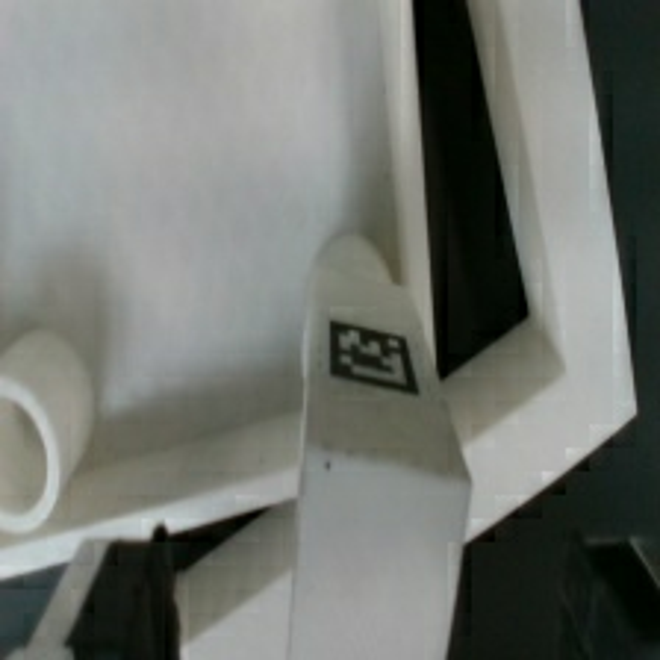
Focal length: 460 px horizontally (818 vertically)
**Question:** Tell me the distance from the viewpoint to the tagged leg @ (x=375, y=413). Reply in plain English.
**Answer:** It's about 9.2 centimeters away.

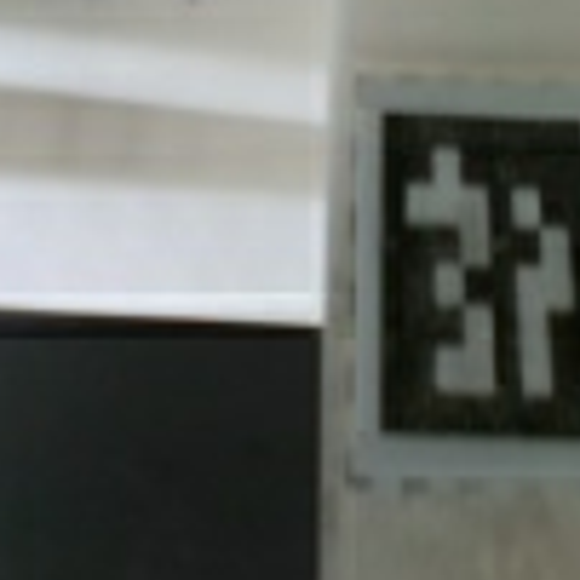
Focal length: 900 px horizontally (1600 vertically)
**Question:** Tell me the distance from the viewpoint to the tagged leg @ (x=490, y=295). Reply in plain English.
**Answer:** It's about 7.9 centimeters away.

